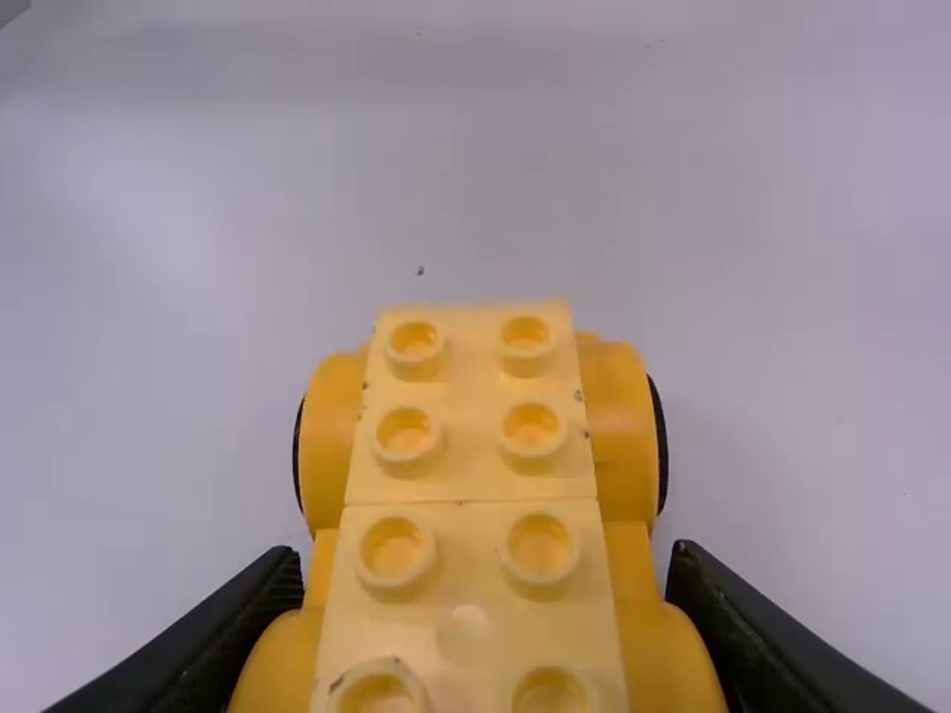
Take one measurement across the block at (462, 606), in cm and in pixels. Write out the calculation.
Real size: about 3.1 cm
Edges: (327, 606), (612, 606)
Size in pixels = 612 - 327 = 285 px
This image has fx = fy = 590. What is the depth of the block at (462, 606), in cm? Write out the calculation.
Distance = focal length * real size / size in pixels = 590 * 3.1 / 285 = 6.4 cm
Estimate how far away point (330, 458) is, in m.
0.087
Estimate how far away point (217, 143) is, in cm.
21.4
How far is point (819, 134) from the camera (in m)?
0.198
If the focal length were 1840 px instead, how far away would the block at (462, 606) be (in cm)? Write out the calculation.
Distance = focal length * real size / size in pixels = 1840 * 3.1 / 285 = 20.0 cm
